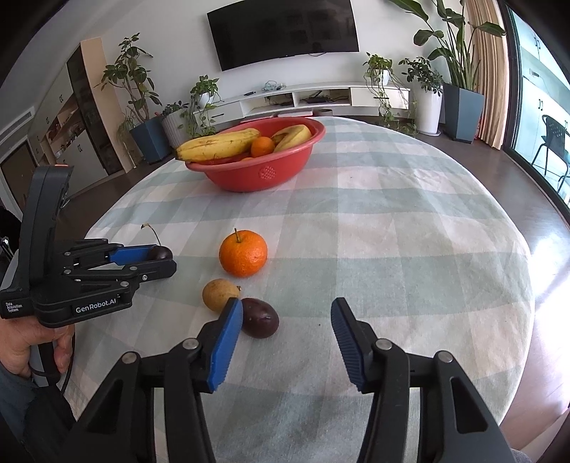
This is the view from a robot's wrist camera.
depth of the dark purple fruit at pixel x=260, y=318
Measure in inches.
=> 4.9 inches
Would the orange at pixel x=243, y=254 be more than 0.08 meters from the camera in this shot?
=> Yep
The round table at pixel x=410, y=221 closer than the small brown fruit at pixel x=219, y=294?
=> Nope
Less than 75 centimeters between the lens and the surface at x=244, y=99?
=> Nope
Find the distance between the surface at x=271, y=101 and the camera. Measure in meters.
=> 1.837 meters
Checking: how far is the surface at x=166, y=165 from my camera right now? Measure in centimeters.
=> 45.1 centimeters
